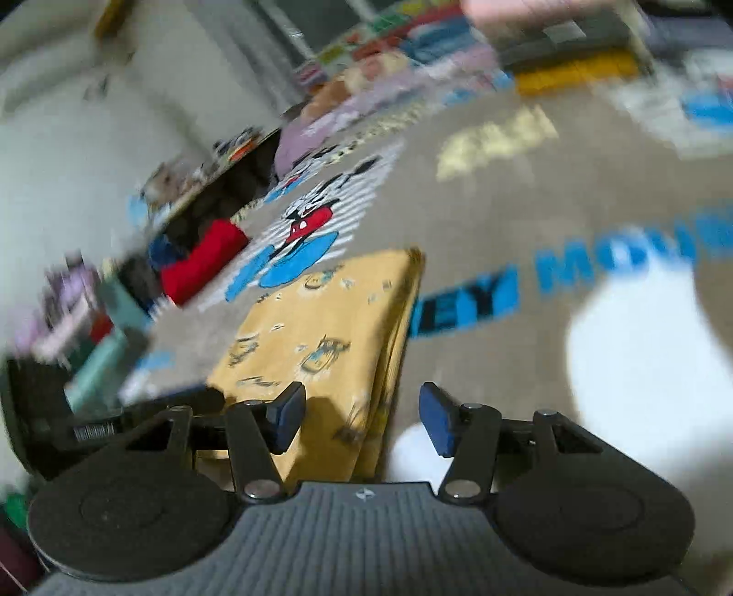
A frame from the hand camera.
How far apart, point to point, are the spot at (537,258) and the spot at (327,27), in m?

1.857 m

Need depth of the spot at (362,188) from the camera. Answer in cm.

43.8 cm

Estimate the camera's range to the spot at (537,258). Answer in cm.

17.0 cm

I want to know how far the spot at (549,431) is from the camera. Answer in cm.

7.8 cm

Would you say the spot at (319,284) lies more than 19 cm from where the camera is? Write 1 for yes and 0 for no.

1

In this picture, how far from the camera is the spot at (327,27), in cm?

132.3 cm

